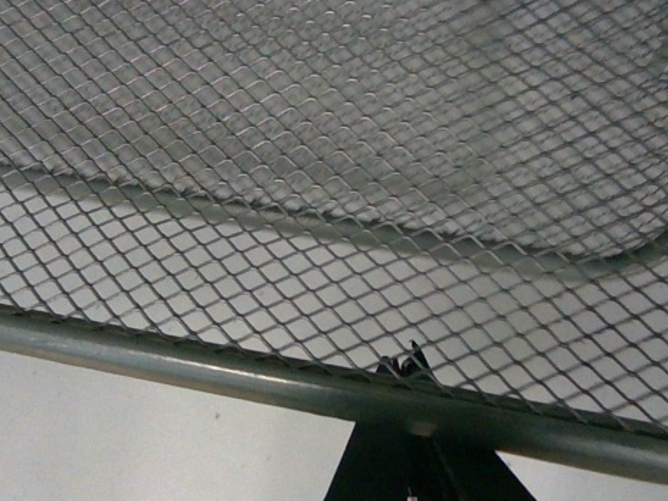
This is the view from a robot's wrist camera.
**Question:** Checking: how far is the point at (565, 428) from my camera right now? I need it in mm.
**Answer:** ~76 mm

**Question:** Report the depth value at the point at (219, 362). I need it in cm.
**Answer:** ~7.8 cm

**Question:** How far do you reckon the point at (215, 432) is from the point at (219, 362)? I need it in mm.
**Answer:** ~105 mm

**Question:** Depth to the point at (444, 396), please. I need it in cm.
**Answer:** ~7.8 cm

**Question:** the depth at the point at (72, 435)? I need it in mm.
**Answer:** ~178 mm

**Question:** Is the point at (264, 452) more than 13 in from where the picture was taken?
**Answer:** nope

